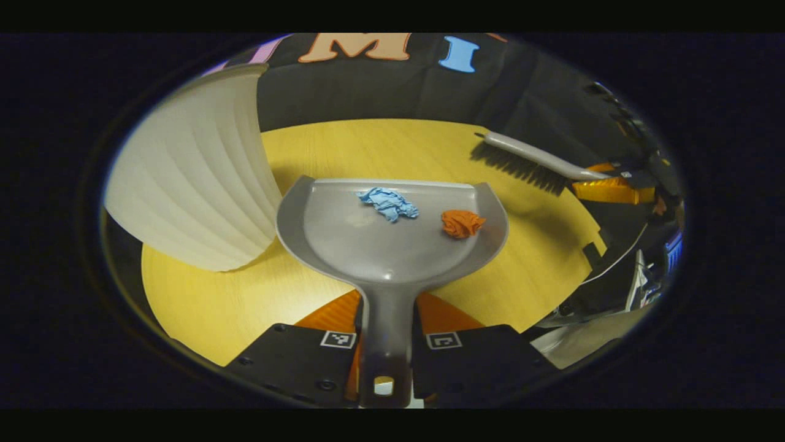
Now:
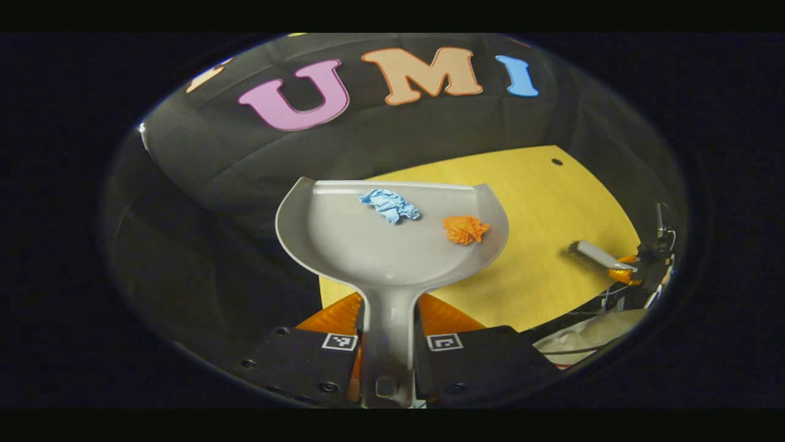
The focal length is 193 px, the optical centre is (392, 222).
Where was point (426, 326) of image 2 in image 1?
on the gripper
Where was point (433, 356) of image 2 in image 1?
on the gripper
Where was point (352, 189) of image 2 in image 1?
moved
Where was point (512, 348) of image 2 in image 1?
on the gripper
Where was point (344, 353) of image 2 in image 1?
on the gripper
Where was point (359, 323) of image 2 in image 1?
on the gripper
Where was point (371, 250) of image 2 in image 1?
moved
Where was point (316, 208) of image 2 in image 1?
moved
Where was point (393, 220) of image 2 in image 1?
moved
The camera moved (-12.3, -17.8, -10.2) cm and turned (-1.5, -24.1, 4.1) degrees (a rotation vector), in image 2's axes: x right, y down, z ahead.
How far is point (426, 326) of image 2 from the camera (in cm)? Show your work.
Match in image 1: it moves with the camera, so can't triangulate
Depth: about 8.4 cm
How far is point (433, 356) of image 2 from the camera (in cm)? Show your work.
Match in image 1: it moves with the camera, so can't triangulate
Depth: about 5.4 cm
